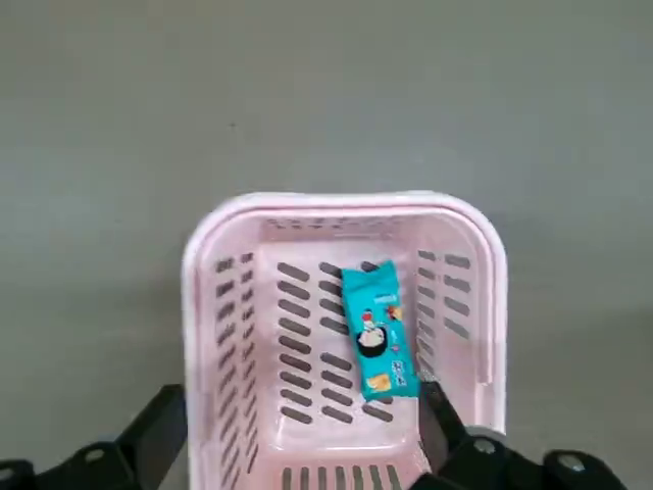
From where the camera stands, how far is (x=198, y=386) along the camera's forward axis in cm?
24.3

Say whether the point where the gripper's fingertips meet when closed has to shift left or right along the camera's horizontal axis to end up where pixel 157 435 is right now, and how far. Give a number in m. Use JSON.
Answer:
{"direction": "left", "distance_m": 0.043}

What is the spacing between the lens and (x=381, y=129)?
39.0cm

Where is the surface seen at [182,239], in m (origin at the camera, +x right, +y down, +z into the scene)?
(-0.144, -0.007, 0.389)

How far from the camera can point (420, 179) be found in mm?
394

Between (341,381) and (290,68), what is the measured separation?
0.32 meters

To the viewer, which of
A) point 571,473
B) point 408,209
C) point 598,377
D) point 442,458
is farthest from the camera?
point 598,377

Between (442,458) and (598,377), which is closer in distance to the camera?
(442,458)

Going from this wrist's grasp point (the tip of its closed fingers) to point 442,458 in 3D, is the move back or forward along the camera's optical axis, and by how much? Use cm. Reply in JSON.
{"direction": "back", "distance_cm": 4.9}

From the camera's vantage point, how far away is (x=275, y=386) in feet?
1.30

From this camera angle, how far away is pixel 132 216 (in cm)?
38.7

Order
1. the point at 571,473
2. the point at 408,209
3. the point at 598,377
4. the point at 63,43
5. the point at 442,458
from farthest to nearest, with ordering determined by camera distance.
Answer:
the point at 598,377, the point at 63,43, the point at 408,209, the point at 442,458, the point at 571,473

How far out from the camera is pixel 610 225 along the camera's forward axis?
0.40 m

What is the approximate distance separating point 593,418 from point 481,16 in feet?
1.40

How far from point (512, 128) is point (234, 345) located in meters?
0.34

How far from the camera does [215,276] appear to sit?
0.852 feet

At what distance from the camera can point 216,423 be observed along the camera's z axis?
0.26 meters

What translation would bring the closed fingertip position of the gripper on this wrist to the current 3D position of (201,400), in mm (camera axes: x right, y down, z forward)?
(-70, 42, 90)

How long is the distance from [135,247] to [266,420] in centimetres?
21.5

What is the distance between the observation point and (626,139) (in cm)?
39.8

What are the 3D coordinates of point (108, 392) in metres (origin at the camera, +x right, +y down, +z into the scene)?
(-0.220, 0.146, 0.393)

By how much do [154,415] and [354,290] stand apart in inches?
10.34

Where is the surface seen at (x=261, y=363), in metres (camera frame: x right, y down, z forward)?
(-0.065, 0.116, 0.389)

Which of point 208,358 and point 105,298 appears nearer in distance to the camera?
point 208,358

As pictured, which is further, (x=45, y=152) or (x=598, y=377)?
(x=598, y=377)

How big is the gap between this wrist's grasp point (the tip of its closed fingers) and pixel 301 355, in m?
0.25

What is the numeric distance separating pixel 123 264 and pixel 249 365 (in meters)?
0.16
